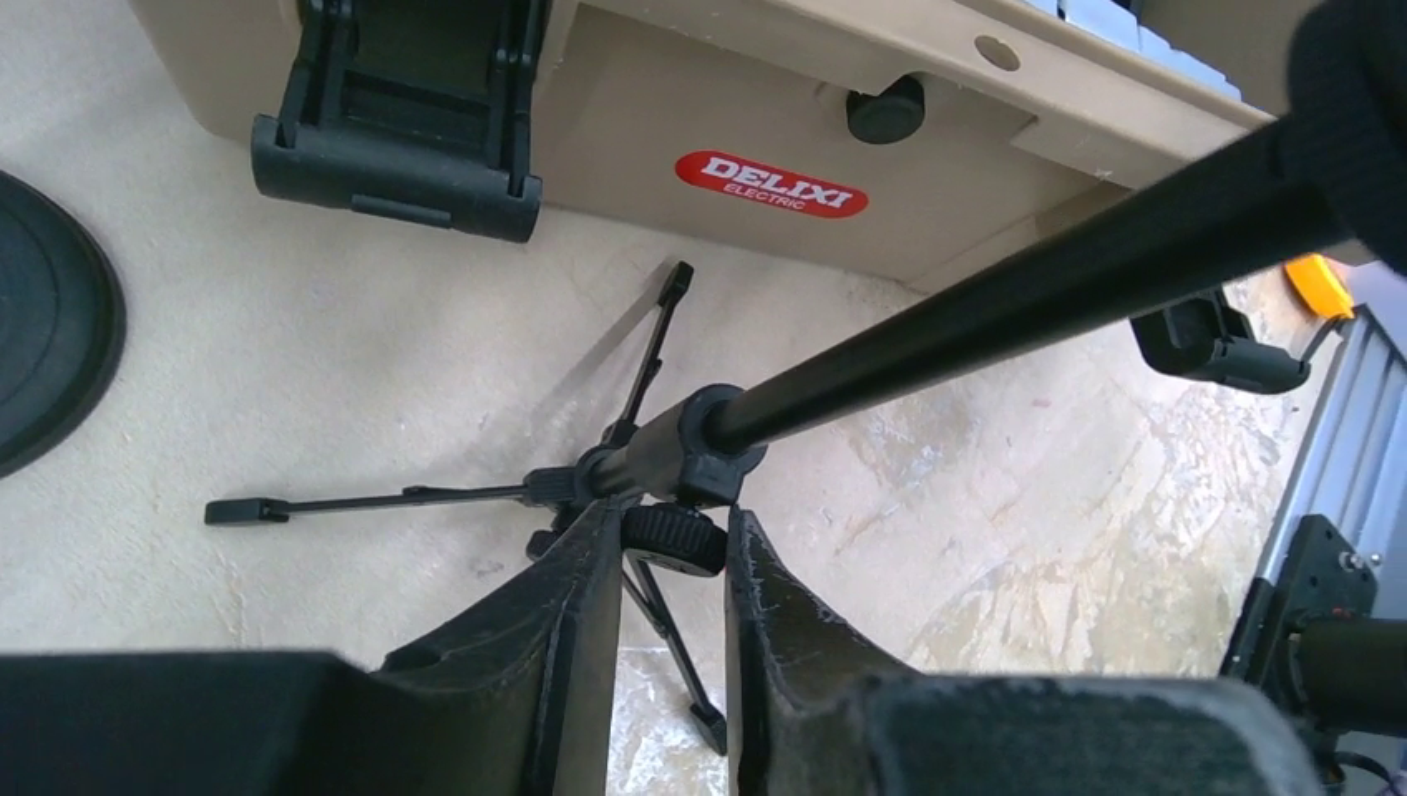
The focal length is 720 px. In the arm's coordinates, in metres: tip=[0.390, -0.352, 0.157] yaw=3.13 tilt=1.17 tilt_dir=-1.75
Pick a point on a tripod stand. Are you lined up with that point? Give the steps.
Tripod stand: at (671, 538)
Where the gripper would land, going straight down: (676, 521)
Offset right in the picture ≈ -0.005 m
Offset up in the picture ≈ -0.005 m
Picture right, in the arm's axes = (cos(yaw), sin(yaw)) = (cos(3.13), sin(3.13)) = (-1.000, 0.012)
Picture up, in the arm's axes = (-sin(yaw), cos(yaw)) = (-0.012, -1.000)
Move = offset right × picture right + offset up × picture up = -0.005 × (-1.000, 0.012) + (-0.005) × (-0.012, -1.000) = (0.005, 0.005) m
Goal = tip + move = (0.390, -0.352) + (0.005, 0.005) = (0.395, -0.347) m
Length of the move = √(0.005² + 0.005²) = 0.007 m
Lined up (within 0.02 m)? 0.007 < 0.02, so yes
